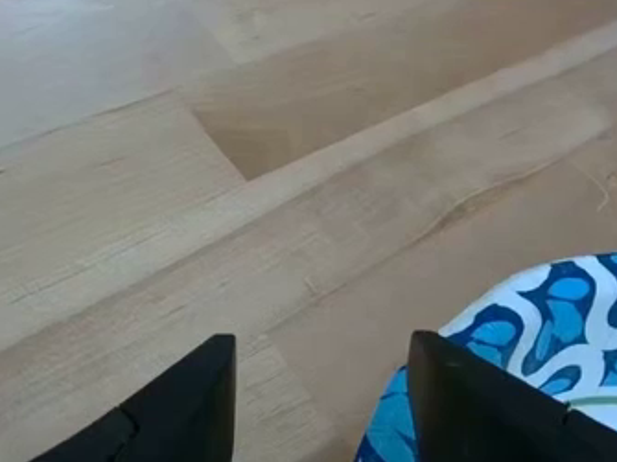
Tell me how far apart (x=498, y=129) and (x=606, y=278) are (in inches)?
3.95

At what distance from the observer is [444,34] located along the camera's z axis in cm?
25.8

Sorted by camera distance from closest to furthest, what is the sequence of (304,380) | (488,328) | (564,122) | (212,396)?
(212,396), (488,328), (304,380), (564,122)

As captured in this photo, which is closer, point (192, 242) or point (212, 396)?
point (212, 396)

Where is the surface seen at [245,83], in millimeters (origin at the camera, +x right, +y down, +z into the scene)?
(-23, -52, 214)

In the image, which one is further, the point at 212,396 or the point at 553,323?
the point at 553,323

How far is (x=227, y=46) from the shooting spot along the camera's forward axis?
223 mm

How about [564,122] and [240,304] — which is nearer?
[240,304]

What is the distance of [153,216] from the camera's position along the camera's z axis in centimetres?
17.4

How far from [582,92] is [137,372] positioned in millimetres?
212

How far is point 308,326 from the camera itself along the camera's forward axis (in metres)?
0.166

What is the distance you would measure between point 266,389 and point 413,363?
0.062m

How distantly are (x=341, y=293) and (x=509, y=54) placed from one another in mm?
146

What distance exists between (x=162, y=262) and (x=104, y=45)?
3.60 inches

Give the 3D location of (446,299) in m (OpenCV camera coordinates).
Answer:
(0.041, 0.021, 0.182)

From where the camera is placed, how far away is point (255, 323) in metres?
0.163

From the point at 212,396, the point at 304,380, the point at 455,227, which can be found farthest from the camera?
the point at 455,227

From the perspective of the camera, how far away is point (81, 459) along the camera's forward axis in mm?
60

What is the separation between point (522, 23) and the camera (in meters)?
0.276

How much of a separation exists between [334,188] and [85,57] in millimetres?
97

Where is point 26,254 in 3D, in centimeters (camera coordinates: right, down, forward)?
(-7.7, 0.6, 15.7)

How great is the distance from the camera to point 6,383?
0.137 m

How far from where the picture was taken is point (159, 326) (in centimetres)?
15.5
